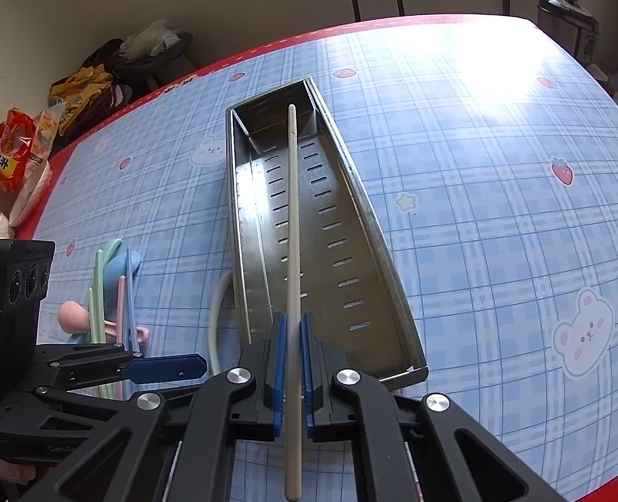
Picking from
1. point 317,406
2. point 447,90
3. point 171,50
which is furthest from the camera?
point 171,50

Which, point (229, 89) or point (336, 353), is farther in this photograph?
point (229, 89)

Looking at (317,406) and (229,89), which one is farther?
(229,89)

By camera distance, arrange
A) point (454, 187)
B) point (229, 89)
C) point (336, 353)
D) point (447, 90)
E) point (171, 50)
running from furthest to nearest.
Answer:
point (171, 50)
point (229, 89)
point (447, 90)
point (454, 187)
point (336, 353)

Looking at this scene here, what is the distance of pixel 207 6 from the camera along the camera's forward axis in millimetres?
805

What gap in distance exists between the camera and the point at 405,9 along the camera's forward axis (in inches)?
32.37

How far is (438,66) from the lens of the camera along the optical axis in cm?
28.3

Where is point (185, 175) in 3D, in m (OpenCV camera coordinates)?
(-0.144, -0.089, 0.314)

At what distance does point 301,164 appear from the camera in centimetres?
26.6

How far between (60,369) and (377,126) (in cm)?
32.7

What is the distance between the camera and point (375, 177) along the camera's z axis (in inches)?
9.31

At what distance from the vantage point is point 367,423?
2.45 inches

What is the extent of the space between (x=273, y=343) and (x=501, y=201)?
0.205 meters

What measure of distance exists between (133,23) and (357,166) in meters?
1.313

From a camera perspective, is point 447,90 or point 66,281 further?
point 66,281

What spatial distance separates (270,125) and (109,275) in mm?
236

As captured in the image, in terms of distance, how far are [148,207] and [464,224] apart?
33.0 centimetres

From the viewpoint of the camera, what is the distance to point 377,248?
166 mm

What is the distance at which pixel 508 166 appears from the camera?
8.02 inches

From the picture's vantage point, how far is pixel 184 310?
0.233 metres

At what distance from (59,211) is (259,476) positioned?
1.859 ft

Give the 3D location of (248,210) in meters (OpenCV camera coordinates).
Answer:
(-0.049, -0.033, 0.232)

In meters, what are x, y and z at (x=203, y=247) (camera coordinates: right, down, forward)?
(-0.097, -0.003, 0.257)
